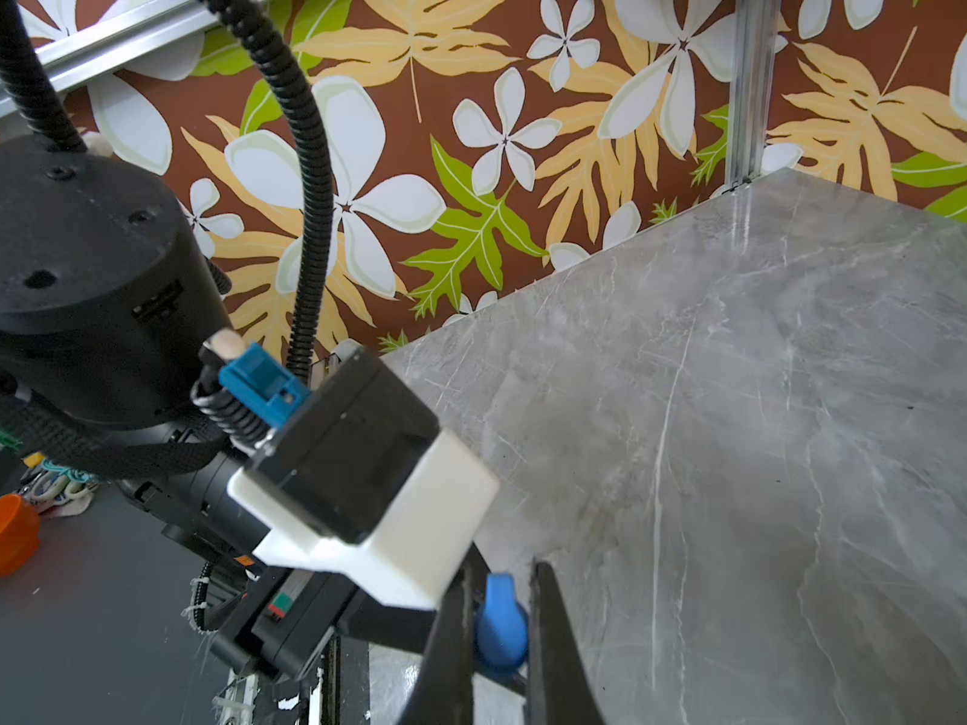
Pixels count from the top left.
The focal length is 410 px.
How far back from the lens is the blue cap near <503, 623>? -> It's about 7.5 cm away.
In the real world, how long is the blue cap near <503, 623>? -> It measures roughly 1.8 cm.
